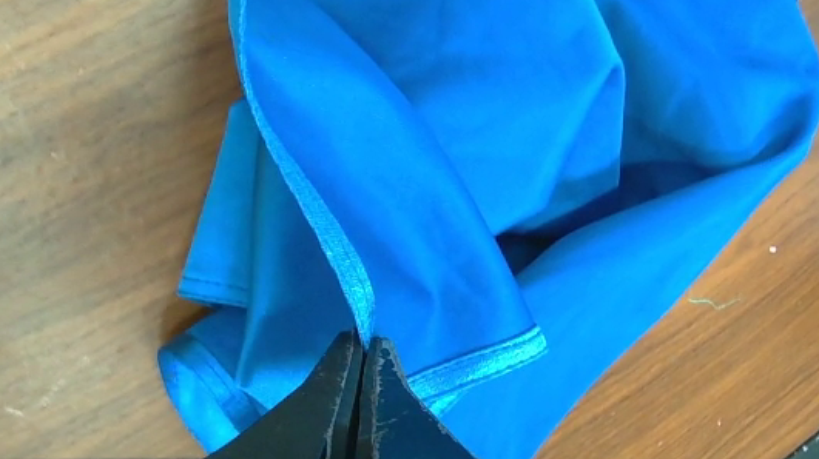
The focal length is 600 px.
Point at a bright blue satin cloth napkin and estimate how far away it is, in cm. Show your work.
Position in the image: (531, 87)
Edges: (215, 174), (785, 174)
Size in pixels = 785 - 215 = 570 px
Actual size ≈ 21.3 cm
Depth = focal length × actual size / size in pixels = 600 × 21.3 / 570 = 22.4 cm
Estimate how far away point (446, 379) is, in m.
0.166
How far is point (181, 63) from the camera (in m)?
0.204
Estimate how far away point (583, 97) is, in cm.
21.1
